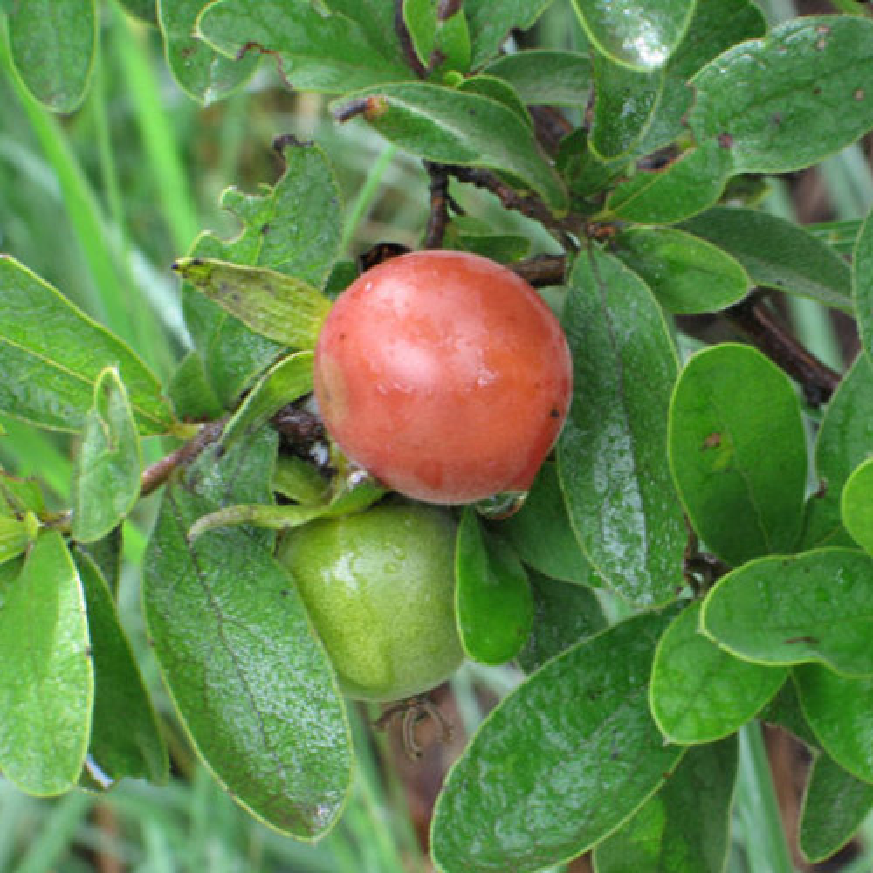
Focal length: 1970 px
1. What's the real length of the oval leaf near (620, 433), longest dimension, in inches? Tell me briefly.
The true length of the oval leaf near (620, 433), not its pixel size, is 1.1 in.
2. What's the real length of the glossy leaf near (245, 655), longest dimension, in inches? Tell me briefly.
The true length of the glossy leaf near (245, 655), not its pixel size, is 1.2 in.
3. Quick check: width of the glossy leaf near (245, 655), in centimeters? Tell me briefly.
A gripper closing on the glossy leaf near (245, 655) needs an opening of about 1.3 cm.
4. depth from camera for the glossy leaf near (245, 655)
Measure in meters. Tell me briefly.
The glossy leaf near (245, 655) sits 0.162 m from the camera.
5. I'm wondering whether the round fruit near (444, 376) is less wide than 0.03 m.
Yes.
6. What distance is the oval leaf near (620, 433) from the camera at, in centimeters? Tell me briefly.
From where the picture was taken, the oval leaf near (620, 433) is about 15.7 cm away.
